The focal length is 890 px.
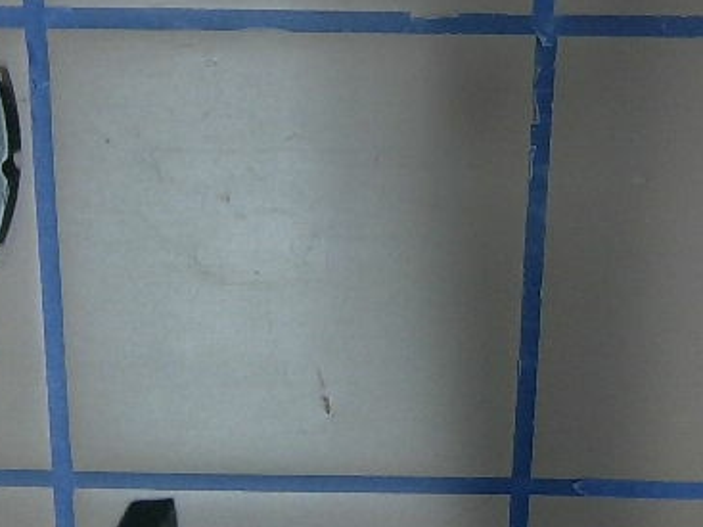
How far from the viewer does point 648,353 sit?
454 mm

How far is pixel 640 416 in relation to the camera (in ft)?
1.52

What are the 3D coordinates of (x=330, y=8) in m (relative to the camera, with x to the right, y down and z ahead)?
(-0.010, -0.120, 0.410)

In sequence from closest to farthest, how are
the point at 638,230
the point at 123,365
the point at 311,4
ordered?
the point at 311,4 → the point at 638,230 → the point at 123,365

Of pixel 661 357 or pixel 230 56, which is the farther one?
pixel 661 357

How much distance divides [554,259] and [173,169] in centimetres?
19.3

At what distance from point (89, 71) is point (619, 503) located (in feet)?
1.15

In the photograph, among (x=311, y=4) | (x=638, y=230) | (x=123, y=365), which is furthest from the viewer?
(x=123, y=365)

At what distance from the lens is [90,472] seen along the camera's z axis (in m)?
0.48

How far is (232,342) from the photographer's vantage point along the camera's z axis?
459 millimetres

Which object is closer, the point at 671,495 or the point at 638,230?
the point at 638,230

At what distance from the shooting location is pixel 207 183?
435 millimetres

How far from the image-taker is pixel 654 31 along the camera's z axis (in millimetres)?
408

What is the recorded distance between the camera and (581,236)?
0.44m

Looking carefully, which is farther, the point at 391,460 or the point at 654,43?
the point at 391,460

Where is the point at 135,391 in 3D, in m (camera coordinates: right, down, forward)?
(-0.112, 0.066, 0.468)

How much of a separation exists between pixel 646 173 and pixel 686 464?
0.16 metres

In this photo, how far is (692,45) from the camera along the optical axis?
1.342 ft

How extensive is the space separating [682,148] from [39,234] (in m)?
0.32

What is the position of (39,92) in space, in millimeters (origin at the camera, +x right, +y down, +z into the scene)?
(-150, -82, 425)

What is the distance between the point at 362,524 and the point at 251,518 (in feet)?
0.20

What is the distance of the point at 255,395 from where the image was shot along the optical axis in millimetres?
467

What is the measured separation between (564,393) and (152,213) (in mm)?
228
